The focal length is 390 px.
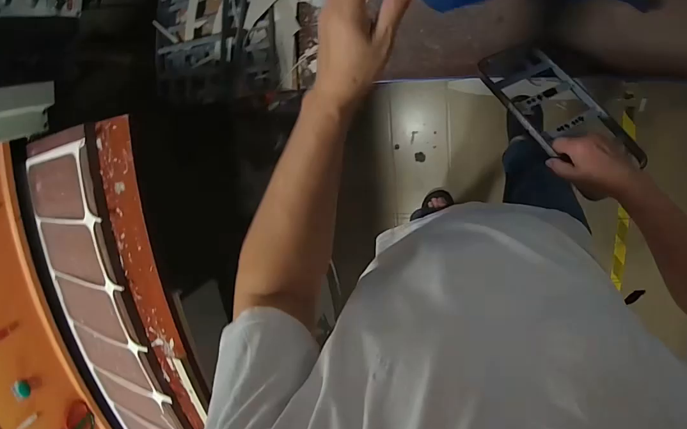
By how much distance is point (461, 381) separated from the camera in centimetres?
19.5

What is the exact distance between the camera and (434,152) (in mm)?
1348

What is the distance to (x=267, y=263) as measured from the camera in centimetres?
34.9

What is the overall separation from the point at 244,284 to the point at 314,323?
0.078m

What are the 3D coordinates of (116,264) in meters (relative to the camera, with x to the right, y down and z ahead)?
(-0.431, 0.096, 0.639)

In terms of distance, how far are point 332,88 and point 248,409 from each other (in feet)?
0.873

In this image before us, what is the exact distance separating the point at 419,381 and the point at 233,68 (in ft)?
2.864

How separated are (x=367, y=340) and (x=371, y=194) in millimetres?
1216

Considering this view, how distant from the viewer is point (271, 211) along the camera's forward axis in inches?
14.03

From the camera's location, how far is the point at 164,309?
64.2 cm

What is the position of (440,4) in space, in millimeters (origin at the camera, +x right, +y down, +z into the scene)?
(148, -356, 583)

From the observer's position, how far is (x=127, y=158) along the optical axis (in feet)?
1.859

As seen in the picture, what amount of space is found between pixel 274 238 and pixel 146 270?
41.2 centimetres

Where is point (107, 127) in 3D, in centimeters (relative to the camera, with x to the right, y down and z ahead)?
(-41.0, -13.0, 56.6)

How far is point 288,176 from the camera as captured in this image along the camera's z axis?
355 millimetres

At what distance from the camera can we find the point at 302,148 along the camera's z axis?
1.164 feet

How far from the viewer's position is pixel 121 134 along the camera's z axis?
21.90 inches

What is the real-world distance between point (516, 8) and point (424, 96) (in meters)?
0.655
